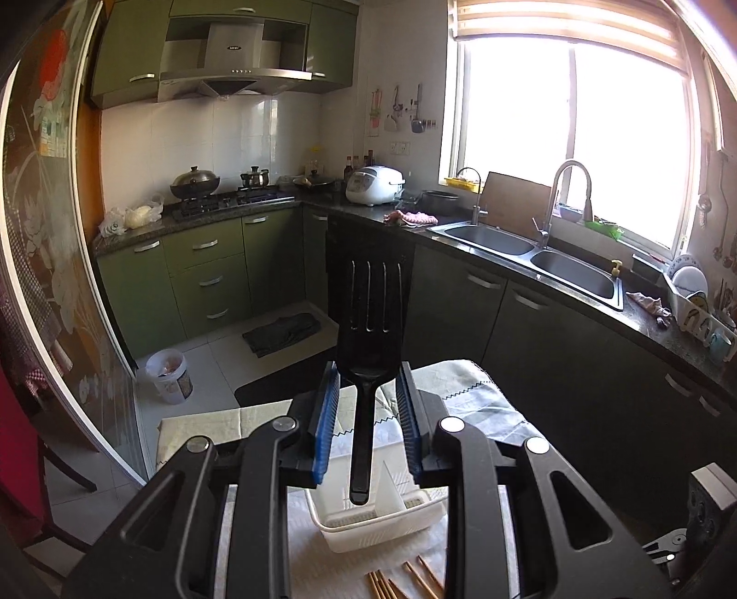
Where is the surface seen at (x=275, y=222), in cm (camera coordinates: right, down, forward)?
(-54.0, -47.0, 157.9)

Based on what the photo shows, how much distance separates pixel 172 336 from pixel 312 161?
1617mm

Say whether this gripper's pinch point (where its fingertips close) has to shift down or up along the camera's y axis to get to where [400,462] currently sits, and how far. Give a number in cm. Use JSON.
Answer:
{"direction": "down", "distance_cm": 10.7}

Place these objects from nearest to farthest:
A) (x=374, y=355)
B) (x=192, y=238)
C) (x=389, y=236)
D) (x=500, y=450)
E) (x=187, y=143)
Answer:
(x=500, y=450)
(x=374, y=355)
(x=389, y=236)
(x=192, y=238)
(x=187, y=143)

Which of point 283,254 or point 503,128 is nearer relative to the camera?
point 503,128

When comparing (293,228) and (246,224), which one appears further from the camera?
(293,228)

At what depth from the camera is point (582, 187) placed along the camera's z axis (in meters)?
1.000

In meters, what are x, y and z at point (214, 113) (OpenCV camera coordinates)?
(-1.045, -1.296, 1.423)

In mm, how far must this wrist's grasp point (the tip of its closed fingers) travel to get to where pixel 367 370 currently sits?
19

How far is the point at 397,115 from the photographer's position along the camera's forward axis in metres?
1.544

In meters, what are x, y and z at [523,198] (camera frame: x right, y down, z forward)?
(0.752, -0.492, 1.140)

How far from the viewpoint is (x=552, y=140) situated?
1032 mm

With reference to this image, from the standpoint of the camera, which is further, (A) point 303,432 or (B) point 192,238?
(B) point 192,238

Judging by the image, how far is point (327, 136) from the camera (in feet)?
6.482

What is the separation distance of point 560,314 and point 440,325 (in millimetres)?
500

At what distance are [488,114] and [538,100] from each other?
320mm

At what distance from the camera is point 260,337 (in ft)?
5.570

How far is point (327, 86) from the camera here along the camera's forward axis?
1.612m

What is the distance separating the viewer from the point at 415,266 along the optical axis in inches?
44.21

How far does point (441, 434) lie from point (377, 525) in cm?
15.9

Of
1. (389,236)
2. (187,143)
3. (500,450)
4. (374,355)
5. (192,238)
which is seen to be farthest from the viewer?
(187,143)

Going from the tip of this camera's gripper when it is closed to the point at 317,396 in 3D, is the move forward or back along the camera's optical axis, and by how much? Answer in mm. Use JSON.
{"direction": "back", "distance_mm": 35}

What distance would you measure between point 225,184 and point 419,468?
6.991 feet

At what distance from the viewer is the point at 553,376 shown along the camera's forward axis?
30.30 inches

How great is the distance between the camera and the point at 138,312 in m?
1.197

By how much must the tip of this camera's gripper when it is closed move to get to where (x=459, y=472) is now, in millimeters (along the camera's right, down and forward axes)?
(24, 9, -70)

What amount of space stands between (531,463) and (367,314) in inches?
3.37
